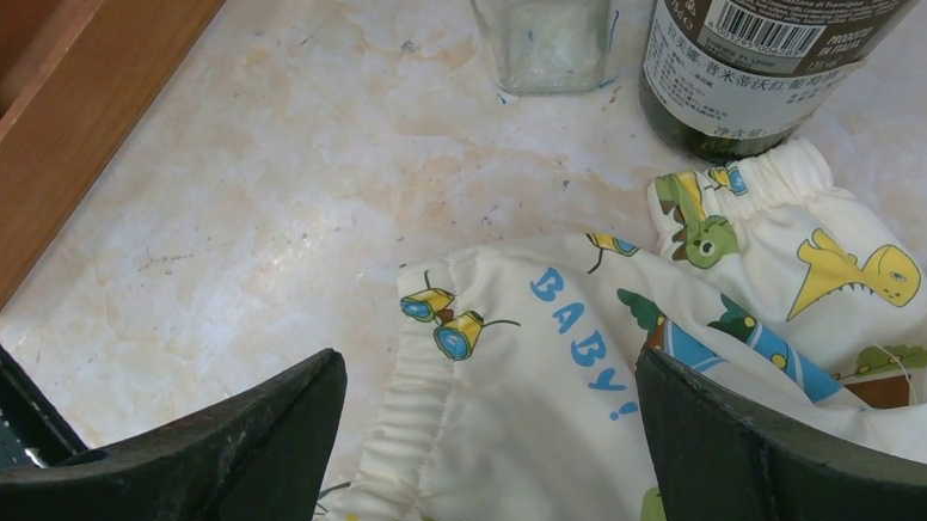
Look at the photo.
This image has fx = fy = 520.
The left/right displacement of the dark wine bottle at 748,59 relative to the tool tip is 76 mm right.
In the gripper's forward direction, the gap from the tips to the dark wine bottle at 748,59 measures 69 mm.
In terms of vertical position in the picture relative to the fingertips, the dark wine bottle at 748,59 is further up.
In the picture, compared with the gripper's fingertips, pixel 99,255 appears higher.
